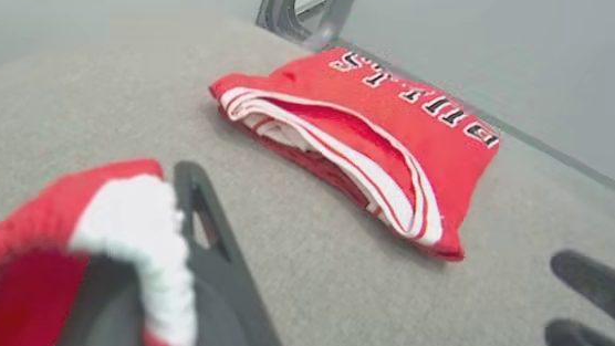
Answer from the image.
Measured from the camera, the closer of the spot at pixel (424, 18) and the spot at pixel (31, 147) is the spot at pixel (31, 147).
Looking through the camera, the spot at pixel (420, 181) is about 378 millimeters away.
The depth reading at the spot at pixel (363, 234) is 353 millimeters.
